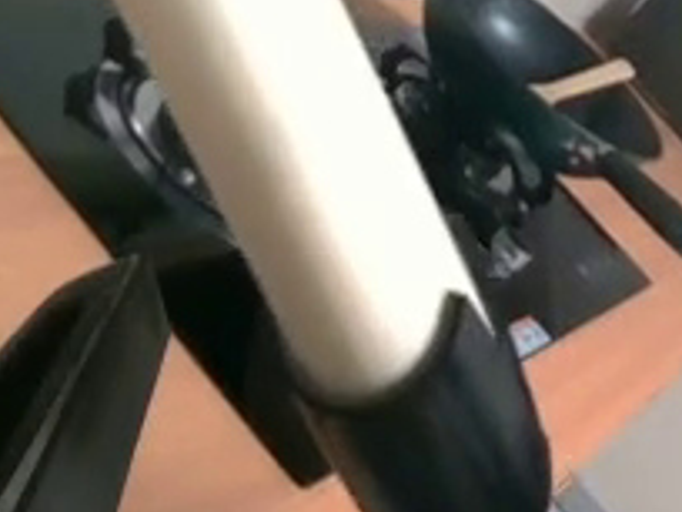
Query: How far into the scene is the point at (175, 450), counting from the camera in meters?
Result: 0.581 m
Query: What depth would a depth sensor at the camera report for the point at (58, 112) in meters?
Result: 0.744 m
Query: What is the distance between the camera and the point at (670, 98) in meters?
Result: 1.681 m
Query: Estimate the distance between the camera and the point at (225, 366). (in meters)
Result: 0.665 m
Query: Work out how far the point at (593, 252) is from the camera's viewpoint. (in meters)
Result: 1.157 m
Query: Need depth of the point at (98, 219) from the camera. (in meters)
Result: 0.691 m
